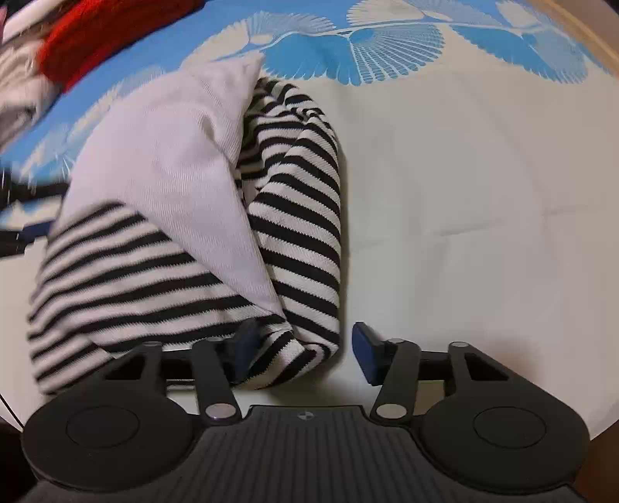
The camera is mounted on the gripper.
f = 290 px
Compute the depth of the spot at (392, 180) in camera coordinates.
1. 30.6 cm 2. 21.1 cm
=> 2
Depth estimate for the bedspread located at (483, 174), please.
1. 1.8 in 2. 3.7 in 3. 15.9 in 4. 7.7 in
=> 4
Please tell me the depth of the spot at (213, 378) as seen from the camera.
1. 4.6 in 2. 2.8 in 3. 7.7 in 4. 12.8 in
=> 2
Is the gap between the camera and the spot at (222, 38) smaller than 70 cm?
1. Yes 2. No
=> 1
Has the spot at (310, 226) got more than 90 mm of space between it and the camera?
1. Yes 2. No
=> 1
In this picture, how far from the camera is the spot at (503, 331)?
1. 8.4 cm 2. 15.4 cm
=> 2
